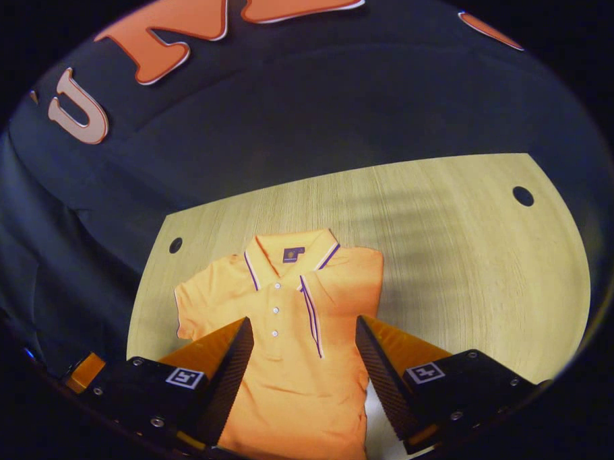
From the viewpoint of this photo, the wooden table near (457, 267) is 0.261 metres away.
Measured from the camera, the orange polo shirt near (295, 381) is 0.229 metres away.
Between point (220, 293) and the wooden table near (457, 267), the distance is 0.407 metres.
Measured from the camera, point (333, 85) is 0.245 metres away.
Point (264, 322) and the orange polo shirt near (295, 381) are 0.118 metres apart.
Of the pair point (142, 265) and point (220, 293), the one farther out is point (142, 265).
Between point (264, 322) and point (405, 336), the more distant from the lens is point (264, 322).
